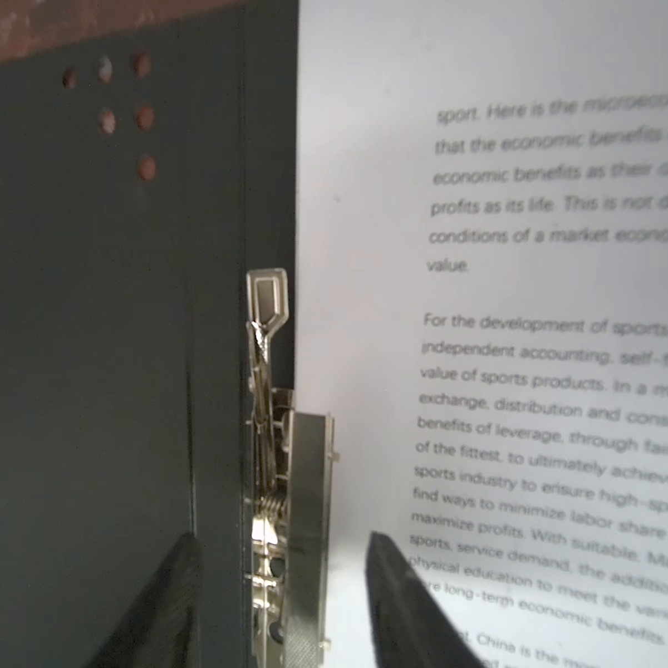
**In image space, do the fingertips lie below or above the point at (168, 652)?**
The fingertips appear above the point at (168, 652) in the image.

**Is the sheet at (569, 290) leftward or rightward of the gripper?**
right

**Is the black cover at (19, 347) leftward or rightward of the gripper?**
left

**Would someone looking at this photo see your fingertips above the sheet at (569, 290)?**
No.

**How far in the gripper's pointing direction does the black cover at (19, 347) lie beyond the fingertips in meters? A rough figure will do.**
The black cover at (19, 347) is 0.07 m ahead.

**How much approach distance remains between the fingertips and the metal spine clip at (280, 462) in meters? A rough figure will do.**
Approximately 0.03 m.

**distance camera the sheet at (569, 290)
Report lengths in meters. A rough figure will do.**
About 0.09 m.

